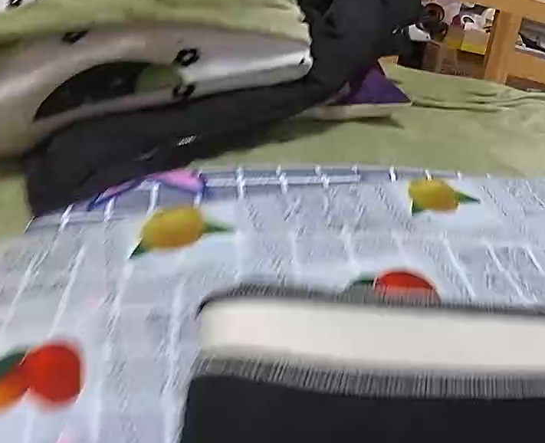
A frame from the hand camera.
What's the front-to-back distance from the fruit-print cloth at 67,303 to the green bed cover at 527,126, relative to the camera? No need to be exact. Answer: 46cm
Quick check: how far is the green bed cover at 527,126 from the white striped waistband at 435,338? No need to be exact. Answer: 74cm
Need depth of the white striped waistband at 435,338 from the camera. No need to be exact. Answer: 19cm
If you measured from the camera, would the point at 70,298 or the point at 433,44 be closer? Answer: the point at 70,298
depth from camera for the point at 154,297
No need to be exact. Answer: 32cm
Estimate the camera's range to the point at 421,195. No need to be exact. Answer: 44cm
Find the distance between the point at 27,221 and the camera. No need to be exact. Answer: 42cm
